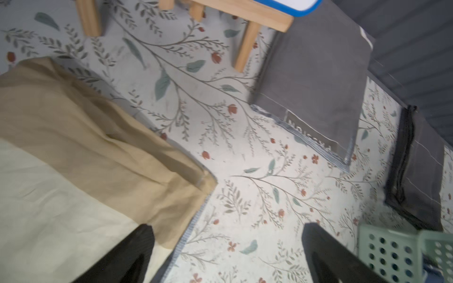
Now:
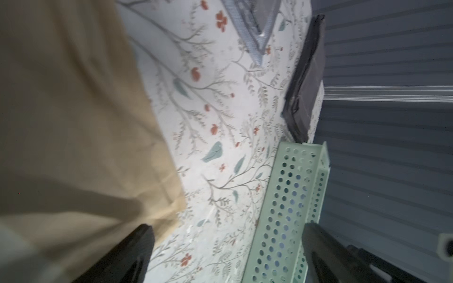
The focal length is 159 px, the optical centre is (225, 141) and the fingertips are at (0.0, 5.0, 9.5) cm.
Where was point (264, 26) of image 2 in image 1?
[348, 145]
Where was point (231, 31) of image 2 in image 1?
[322, 160]
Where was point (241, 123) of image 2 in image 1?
[339, 217]
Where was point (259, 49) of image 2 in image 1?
[344, 163]
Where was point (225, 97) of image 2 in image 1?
[323, 201]
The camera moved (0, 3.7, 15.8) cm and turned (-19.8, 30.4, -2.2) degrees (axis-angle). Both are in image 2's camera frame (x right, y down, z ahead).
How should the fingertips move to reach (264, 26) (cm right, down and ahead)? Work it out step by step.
Same point in image 1: (348, 145)
Lens distortion: small, but non-square pixels can throw off triangulation
Depth ≈ 16.8 cm
Right of the camera ≈ 4.1 cm
Down from the camera ≈ -11.4 cm
Offset = (right, down, depth) - fingertips = (4.1, -11.4, 16.8) - (0.0, 5.0, 9.5) = (4.1, -16.4, 7.3) cm
Between the fingers? no
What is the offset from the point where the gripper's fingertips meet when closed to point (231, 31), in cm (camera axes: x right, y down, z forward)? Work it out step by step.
Same point in image 1: (322, 160)
Lens distortion: small, but non-square pixels can throw off triangulation
Depth ≈ 16.9 cm
Right of the camera ≈ 0.6 cm
Down from the camera ≈ -11.0 cm
Offset = (right, down, depth) - fingertips = (0.6, -11.0, 16.9) - (0.0, 5.0, 9.5) = (0.6, -16.0, 7.4) cm
Between the fingers? no
